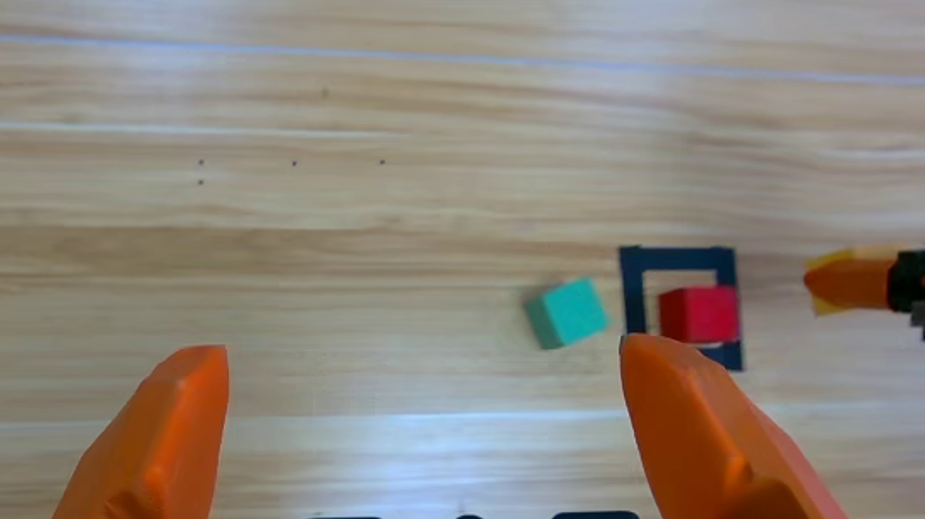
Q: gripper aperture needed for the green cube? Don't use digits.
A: five centimetres
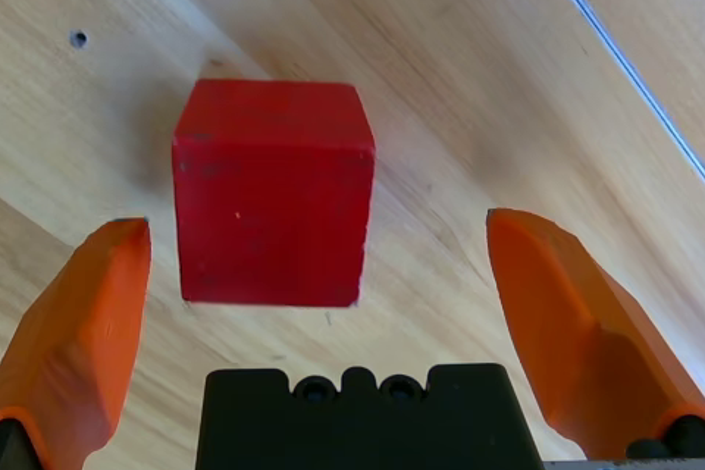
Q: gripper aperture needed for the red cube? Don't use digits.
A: four centimetres
